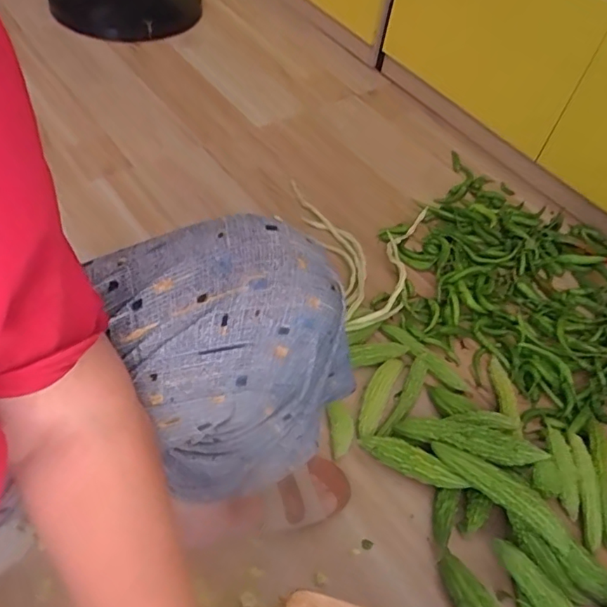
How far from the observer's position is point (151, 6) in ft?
5.024

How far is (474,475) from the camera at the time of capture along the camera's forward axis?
2.228 ft

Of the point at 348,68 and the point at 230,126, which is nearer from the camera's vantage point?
the point at 230,126

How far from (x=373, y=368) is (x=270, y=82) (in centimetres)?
81.6

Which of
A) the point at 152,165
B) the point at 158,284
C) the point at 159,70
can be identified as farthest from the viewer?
the point at 159,70

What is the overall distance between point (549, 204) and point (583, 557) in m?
0.700

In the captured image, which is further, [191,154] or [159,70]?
[159,70]

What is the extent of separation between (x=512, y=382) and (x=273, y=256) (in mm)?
614

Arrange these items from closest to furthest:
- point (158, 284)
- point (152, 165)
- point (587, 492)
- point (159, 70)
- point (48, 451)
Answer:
point (48, 451) < point (158, 284) < point (587, 492) < point (152, 165) < point (159, 70)

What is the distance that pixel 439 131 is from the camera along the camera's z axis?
1206 millimetres

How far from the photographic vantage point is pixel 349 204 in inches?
41.07

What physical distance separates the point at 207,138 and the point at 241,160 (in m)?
0.100

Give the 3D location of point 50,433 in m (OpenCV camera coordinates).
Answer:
(-0.143, 0.073, 0.304)

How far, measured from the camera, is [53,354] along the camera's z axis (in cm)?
27.4

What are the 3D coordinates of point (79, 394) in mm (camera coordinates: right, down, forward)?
(-125, 51, 300)

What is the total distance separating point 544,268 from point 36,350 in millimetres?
921

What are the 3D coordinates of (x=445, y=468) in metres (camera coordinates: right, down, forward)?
(0.184, 0.213, 0.695)

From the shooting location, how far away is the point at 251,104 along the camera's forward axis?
4.135ft

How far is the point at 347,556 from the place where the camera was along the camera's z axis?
67.1 cm

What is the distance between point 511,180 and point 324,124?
419 millimetres

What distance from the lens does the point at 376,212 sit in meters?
1.035

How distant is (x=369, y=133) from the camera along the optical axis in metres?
1.137
